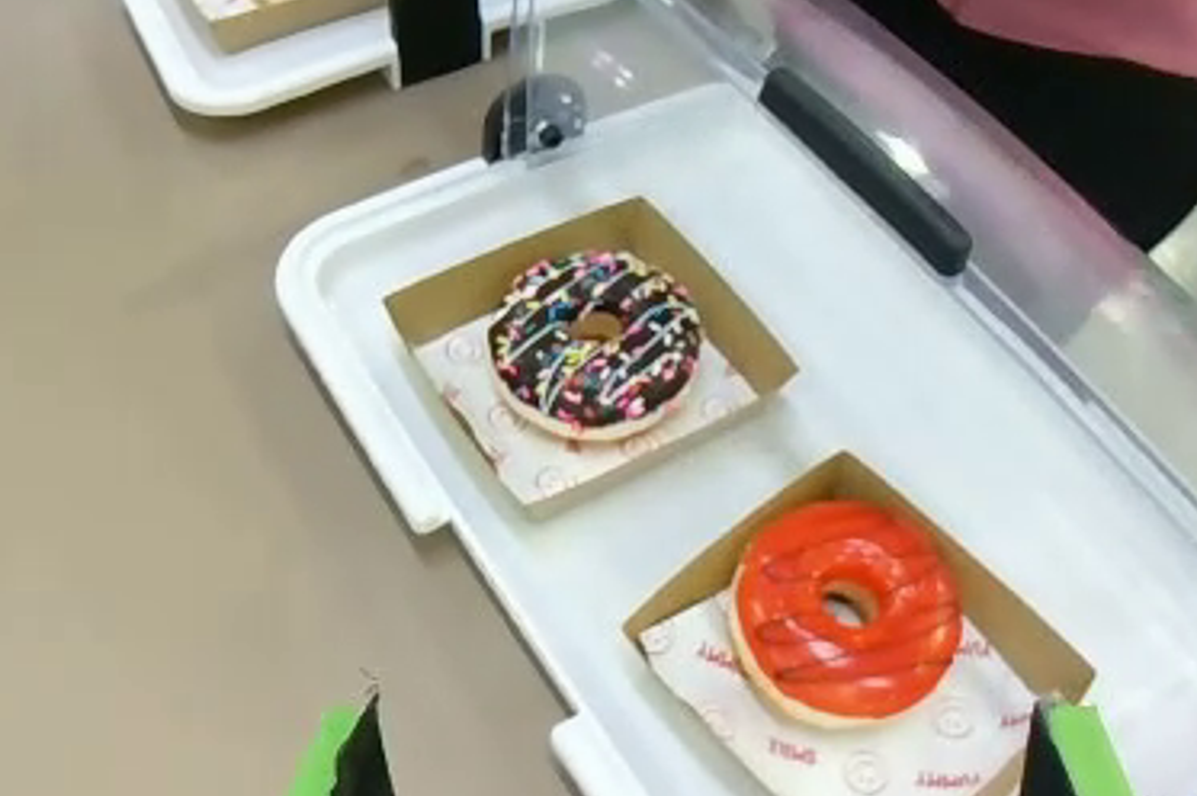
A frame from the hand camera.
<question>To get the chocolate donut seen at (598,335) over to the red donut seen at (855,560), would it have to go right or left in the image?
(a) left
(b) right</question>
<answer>b</answer>
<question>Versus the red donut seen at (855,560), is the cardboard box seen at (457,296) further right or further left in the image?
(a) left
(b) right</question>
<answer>a</answer>
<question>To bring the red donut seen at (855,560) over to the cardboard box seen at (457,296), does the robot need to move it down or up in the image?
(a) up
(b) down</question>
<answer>a</answer>
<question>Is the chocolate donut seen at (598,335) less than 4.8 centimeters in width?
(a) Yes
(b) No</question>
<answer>b</answer>
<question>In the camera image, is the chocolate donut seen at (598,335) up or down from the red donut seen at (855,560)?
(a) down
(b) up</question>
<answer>b</answer>
